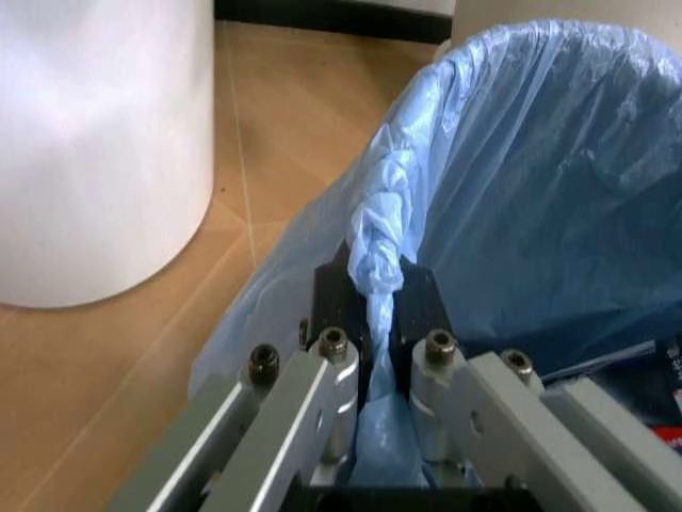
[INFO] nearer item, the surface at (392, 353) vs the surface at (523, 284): the surface at (392, 353)
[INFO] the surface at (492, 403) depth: 7.0 centimetres
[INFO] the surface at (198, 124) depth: 41.5 centimetres
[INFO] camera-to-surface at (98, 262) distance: 39.0 centimetres
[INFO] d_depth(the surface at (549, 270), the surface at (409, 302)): 11.2 centimetres
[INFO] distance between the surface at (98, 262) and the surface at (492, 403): 44.3 centimetres
